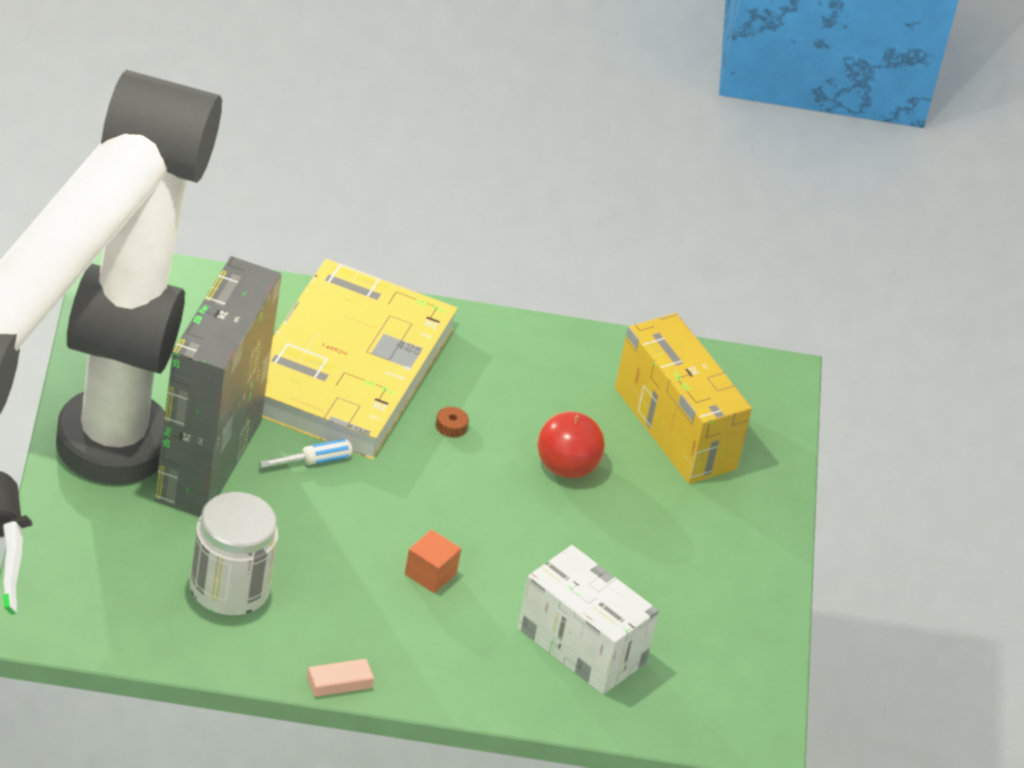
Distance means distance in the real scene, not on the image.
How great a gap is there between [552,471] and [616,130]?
1552 millimetres

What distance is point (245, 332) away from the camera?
177.32 inches

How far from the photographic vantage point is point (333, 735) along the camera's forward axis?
5.296 metres

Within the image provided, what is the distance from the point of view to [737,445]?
15.584 ft

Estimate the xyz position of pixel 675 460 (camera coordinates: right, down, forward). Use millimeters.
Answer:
(179, 84, 4765)

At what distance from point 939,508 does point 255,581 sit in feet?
4.903

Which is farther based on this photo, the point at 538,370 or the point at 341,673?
the point at 538,370

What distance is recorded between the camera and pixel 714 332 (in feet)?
19.409

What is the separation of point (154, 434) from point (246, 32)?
1686 millimetres

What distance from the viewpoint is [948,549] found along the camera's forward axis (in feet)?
18.625

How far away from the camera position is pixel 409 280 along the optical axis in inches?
232.48

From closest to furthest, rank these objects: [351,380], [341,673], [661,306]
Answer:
[341,673], [351,380], [661,306]

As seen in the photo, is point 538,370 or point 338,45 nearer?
point 538,370

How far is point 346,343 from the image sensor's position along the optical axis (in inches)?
188.57

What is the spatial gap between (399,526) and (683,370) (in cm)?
36.3

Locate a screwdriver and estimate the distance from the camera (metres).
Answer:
[315, 454], 4.681 metres

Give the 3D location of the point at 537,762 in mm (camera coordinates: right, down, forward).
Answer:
(31, 462, 5310)

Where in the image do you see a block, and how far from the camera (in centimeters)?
(340,677), 445.5 centimeters

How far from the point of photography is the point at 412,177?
6.059 metres
